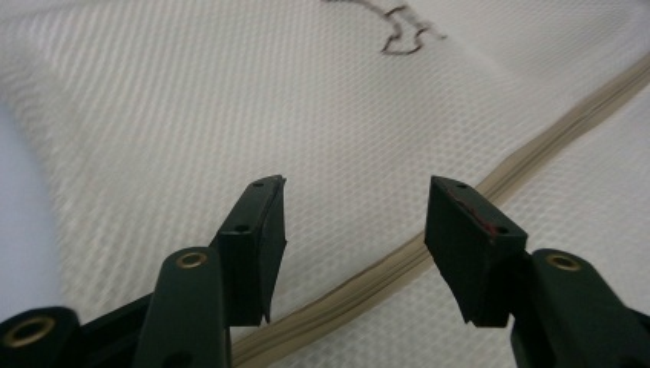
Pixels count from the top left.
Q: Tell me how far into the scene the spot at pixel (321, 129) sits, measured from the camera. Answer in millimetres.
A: 193 mm.
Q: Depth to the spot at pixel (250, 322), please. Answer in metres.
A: 0.077 m.
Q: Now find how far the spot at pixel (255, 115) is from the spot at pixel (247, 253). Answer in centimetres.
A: 13.3 cm.
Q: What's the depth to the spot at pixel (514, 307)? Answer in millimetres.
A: 71 mm.
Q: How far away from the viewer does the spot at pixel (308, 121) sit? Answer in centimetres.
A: 19.5 cm.
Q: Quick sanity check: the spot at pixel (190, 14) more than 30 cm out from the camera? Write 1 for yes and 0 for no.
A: 0
